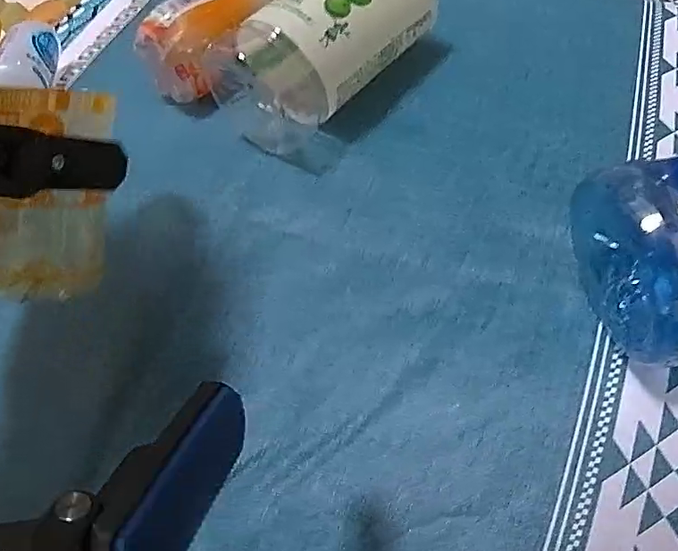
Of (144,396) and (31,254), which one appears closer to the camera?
(31,254)

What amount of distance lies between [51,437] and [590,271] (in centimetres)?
23.4

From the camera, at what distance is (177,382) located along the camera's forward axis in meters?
0.21

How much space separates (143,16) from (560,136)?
0.35m

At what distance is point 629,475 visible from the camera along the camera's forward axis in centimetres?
14.7

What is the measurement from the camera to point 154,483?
0.272 ft

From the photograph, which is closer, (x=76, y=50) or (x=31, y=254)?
(x=31, y=254)

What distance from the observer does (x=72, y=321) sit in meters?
0.25

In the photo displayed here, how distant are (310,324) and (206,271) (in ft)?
0.19

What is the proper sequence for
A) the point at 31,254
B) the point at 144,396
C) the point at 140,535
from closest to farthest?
the point at 140,535 < the point at 31,254 < the point at 144,396

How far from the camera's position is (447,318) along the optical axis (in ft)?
0.64

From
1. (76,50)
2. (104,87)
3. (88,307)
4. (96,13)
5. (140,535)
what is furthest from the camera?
(96,13)

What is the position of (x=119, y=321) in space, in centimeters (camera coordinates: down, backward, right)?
(2.2, -23.8, -10.2)

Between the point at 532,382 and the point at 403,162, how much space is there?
0.11 metres

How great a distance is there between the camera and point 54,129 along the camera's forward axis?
0.17m

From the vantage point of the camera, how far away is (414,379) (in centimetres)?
18.6

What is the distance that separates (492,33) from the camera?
0.888ft

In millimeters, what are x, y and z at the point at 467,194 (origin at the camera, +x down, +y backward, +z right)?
(-33, -219, 52)

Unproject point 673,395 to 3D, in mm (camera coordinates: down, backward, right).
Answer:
(42, -154, 108)

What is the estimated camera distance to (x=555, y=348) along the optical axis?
17.6cm

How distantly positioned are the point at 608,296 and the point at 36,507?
0.810 ft

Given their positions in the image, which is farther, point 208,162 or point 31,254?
point 208,162

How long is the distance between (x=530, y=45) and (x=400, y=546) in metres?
0.24
